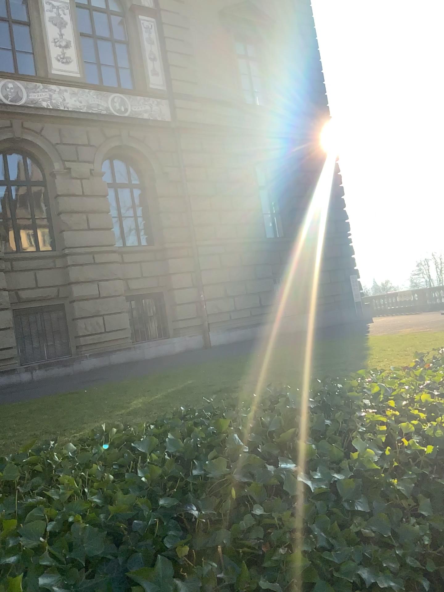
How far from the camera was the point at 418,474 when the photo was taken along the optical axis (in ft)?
3.80

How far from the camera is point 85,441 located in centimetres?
140

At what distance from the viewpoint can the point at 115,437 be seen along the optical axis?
147cm

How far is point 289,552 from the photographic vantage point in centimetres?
89

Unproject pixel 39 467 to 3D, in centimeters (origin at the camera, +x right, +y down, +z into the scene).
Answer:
(-47, 46, 128)

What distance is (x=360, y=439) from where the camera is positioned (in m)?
1.27

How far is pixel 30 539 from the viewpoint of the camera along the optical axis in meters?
0.88

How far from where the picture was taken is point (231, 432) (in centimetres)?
127

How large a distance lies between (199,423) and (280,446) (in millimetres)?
278

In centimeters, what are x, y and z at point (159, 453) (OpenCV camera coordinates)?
(-15, 39, 118)

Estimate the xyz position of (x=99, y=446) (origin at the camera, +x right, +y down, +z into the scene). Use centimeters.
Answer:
(-33, 42, 133)

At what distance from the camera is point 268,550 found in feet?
2.93

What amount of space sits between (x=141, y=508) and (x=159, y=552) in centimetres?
11

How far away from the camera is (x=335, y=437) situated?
127 centimetres

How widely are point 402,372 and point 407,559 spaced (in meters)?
0.96

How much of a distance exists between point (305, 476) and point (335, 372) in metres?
0.85
